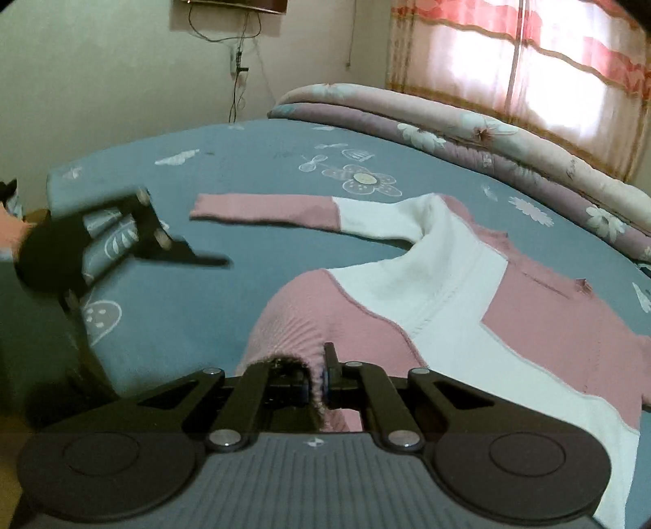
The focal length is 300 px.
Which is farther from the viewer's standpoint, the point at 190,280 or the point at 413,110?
the point at 413,110

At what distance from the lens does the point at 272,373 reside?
0.305 ft

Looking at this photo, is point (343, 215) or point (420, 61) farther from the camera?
point (420, 61)

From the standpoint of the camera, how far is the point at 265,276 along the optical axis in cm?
33.3

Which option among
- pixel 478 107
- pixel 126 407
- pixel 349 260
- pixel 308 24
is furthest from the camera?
pixel 478 107

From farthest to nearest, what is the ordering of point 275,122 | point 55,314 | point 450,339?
1. point 275,122
2. point 450,339
3. point 55,314

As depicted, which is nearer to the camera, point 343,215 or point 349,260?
point 349,260

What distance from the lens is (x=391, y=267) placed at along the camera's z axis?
1.097ft

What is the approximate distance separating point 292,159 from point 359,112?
577 millimetres

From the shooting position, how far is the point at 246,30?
4.236 feet

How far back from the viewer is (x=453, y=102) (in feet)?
6.365

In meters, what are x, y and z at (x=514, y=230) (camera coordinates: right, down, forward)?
(0.416, -0.108, 0.532)

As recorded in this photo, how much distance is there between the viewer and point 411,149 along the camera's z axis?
37.91 inches

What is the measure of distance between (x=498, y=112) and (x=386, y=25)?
1.228 m

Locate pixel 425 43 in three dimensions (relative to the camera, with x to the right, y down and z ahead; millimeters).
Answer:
(900, -1949, 1795)

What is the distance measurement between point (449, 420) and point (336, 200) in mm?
451

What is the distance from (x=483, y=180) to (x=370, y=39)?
2.213m

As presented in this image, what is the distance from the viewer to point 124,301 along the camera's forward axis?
27.8cm

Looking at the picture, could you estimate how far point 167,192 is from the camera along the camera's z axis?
19.44 inches

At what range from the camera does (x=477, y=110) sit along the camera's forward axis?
72.80 inches

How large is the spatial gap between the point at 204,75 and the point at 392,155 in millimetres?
1200

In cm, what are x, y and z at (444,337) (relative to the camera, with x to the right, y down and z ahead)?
(12.8, 5.6, 27.9)

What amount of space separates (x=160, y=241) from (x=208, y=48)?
168.4 cm
